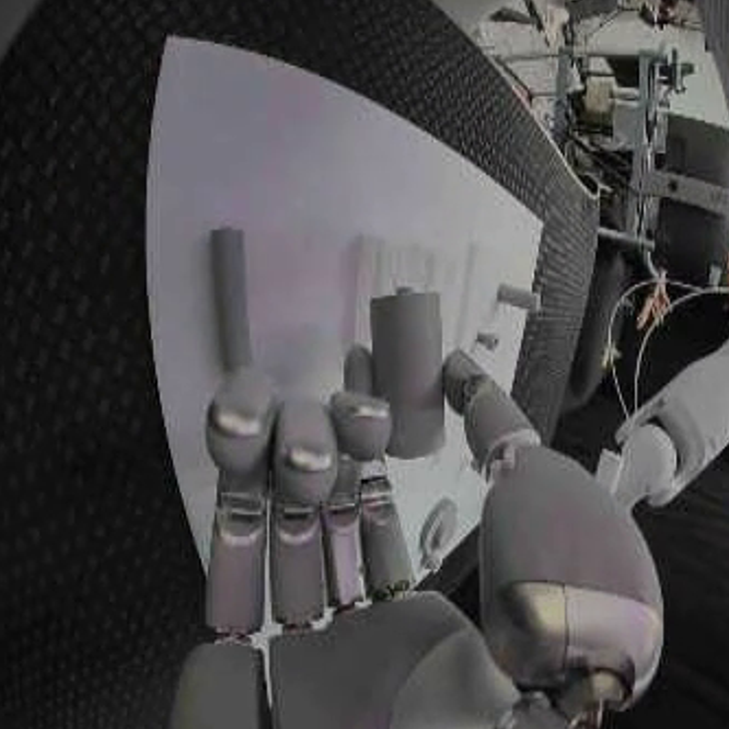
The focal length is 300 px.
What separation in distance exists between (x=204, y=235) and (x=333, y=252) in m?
0.068

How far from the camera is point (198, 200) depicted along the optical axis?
11.5 cm

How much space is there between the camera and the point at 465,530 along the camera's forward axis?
1.245 feet

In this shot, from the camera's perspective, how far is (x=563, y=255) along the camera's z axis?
39.0 centimetres

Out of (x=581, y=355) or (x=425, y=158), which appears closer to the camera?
(x=425, y=158)

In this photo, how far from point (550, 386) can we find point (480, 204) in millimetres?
408

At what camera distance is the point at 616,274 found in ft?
3.291

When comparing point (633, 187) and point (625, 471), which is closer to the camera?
point (625, 471)

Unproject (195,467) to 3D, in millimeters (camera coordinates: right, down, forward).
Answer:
(-90, 39, 138)

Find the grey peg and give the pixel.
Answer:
(406,366)

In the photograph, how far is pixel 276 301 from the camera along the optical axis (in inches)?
5.86

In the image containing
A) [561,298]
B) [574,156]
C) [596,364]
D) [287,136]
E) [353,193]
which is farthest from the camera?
[596,364]

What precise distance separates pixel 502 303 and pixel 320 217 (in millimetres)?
214

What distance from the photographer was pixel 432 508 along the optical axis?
0.983 feet

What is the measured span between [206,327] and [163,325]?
21mm

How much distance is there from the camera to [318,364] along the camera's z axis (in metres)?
0.173

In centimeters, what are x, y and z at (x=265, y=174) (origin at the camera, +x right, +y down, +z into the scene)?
(-4.8, -7.3, 13.0)

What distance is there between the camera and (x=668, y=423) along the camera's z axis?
247mm
